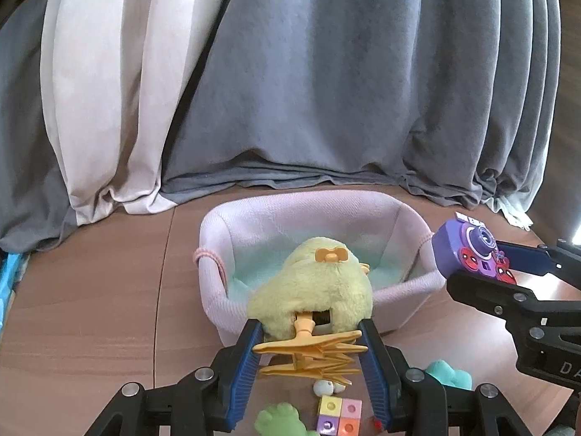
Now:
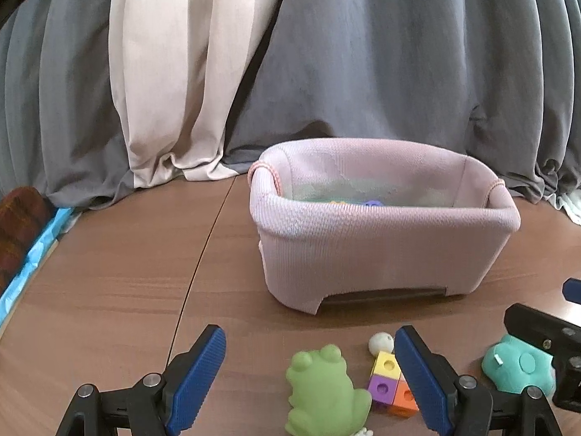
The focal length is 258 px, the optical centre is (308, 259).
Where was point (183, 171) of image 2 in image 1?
[123, 204]
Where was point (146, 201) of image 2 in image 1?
[90, 237]
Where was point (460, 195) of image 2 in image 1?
[392, 238]
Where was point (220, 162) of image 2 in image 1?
[158, 193]
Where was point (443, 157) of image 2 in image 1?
[377, 204]
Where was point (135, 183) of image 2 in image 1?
[78, 220]
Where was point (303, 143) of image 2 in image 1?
[241, 205]
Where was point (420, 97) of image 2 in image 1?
[359, 115]
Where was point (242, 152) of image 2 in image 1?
[179, 181]
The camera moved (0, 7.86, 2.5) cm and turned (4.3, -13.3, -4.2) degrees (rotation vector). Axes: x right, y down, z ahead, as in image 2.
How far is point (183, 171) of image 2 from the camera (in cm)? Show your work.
In image 1: (123, 204)
Lens distortion: too large to triangulate
Depth by eye ≈ 45.7 cm
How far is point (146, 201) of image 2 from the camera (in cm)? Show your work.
In image 1: (90, 237)
Lens distortion: too large to triangulate
Depth by eye ≈ 41.0 cm
